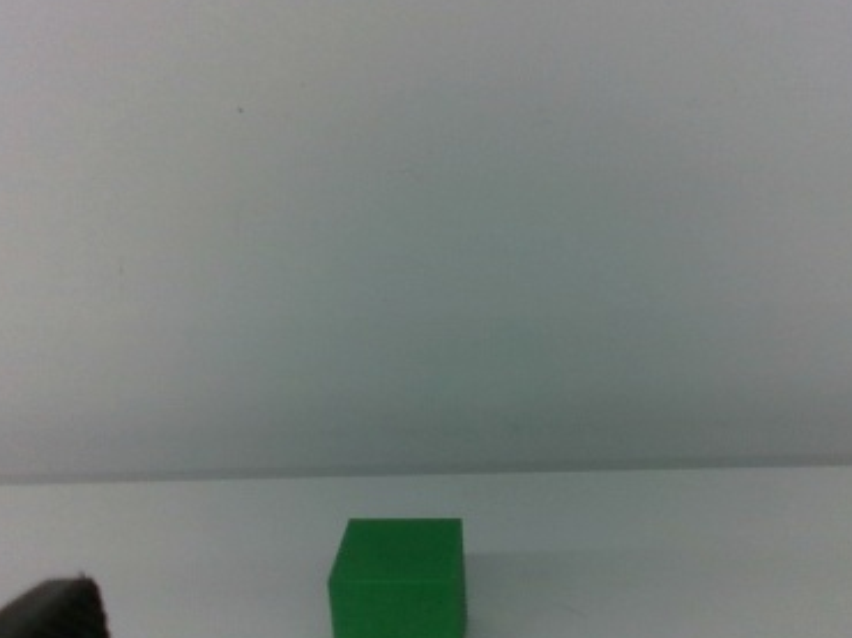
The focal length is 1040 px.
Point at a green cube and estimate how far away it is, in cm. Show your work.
Pixel: (404, 602)
Opposite edges: (330, 602), (466, 602)
Apparent size = 466 - 330 = 136 px
Actual size ≈ 5.5 cm
Depth = focal length × actual size / apparent size = 1040 × 5.5 / 136 = 42.1 cm
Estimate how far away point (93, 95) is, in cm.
59.2
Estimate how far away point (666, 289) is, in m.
0.628
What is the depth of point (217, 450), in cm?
67.4
